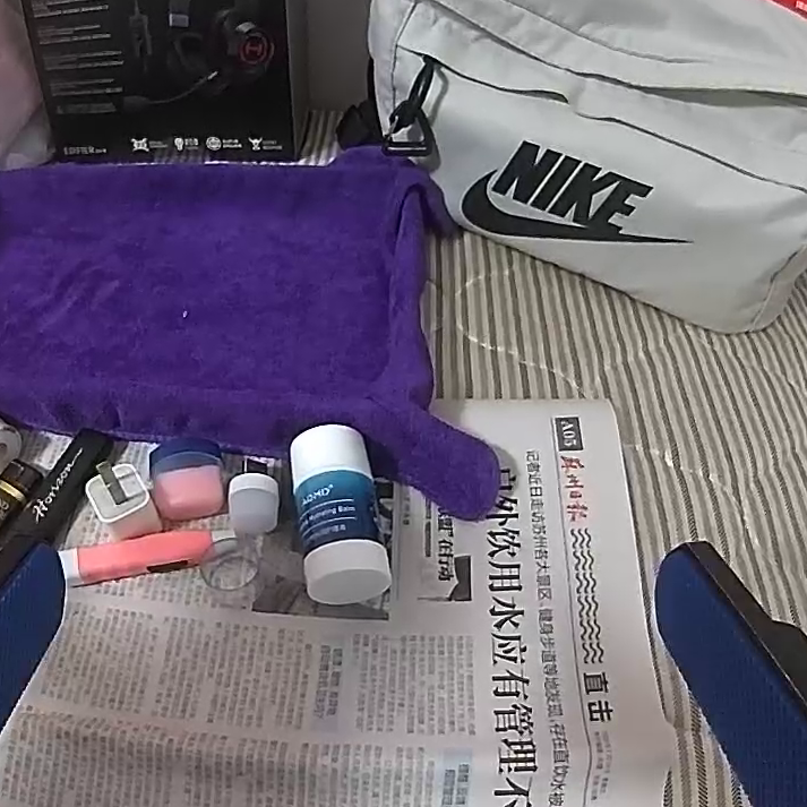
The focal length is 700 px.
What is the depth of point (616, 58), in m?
0.375
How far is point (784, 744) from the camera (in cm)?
6.2
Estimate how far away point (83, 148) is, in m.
0.535
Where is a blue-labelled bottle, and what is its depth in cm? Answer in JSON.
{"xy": [338, 514], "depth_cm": 28.2}
